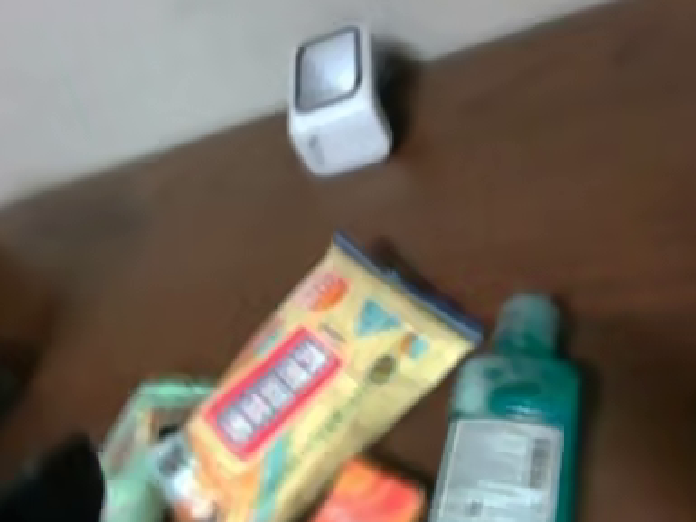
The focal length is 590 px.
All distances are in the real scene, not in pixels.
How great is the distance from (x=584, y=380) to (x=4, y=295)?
0.69 meters

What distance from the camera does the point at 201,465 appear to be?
0.34m

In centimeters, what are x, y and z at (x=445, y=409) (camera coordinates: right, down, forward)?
(6.0, 9.0, 35.4)

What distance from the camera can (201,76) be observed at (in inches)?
27.21

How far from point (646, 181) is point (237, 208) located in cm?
38.6

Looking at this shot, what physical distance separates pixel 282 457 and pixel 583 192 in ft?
0.87

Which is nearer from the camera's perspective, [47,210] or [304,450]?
[304,450]

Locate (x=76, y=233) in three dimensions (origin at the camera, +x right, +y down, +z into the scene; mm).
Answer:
(-335, -34, 749)

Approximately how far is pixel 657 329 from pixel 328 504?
206 mm

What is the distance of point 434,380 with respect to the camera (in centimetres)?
35.7

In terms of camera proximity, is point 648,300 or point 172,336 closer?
point 648,300

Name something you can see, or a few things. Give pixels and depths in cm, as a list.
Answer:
- bottle [508,447]: 28.5 cm

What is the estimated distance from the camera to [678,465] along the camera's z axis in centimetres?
27.1

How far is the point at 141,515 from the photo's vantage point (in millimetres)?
397

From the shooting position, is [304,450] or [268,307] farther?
[268,307]

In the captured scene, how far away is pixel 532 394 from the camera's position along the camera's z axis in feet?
0.96

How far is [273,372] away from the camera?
365 millimetres

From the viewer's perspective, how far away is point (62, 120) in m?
0.80
